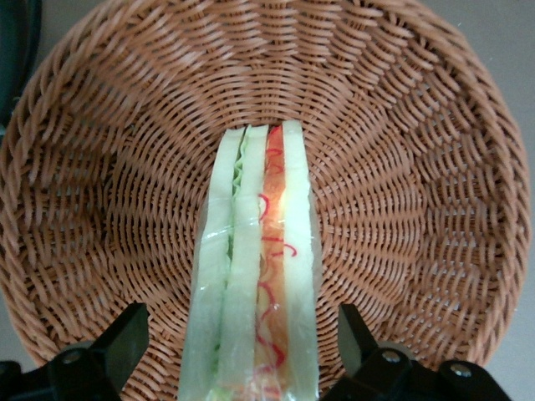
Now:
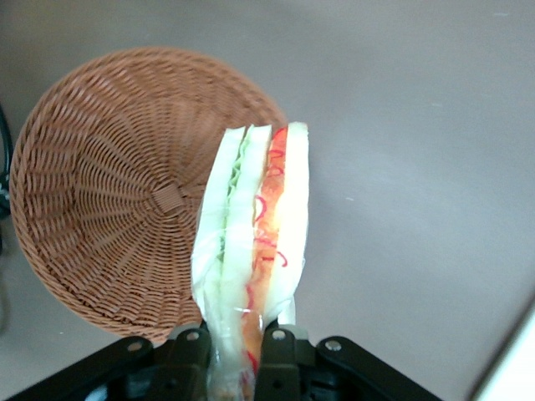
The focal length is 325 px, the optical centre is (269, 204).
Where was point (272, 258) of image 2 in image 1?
moved
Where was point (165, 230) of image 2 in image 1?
hidden
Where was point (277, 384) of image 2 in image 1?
on the gripper
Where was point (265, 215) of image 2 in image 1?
moved
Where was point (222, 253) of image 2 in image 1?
moved
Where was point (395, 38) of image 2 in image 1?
out of view
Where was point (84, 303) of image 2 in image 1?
hidden
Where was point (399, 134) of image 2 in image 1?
out of view
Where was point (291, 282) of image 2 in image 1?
moved
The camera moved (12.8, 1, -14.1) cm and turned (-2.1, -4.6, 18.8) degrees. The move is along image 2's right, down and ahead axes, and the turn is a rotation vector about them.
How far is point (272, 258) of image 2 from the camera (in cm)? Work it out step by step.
In image 1: it moved, so can't triangulate
Depth ≈ 13.6 cm
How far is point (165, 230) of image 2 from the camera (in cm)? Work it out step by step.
In image 1: hidden, so can't triangulate
Depth ≈ 36.2 cm
